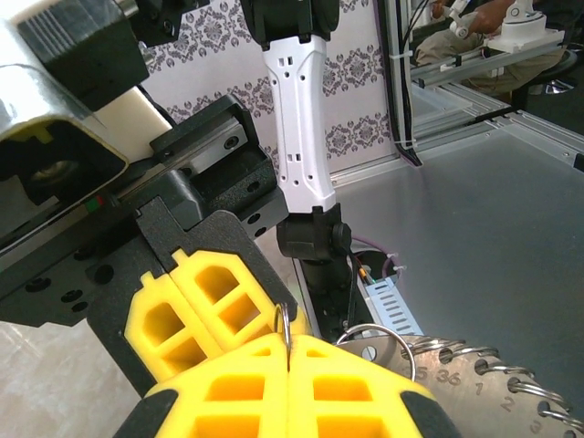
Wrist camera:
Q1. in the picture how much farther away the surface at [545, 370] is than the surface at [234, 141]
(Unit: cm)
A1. 23.0 cm

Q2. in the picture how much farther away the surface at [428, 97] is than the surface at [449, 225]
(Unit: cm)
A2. 41.5 cm

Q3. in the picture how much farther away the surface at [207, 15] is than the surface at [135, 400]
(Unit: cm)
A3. 12.7 cm

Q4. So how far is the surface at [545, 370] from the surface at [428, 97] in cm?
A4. 80.5 cm

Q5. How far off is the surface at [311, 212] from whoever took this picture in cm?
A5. 42.5 cm

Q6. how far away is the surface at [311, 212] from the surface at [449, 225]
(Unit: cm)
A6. 27.3 cm

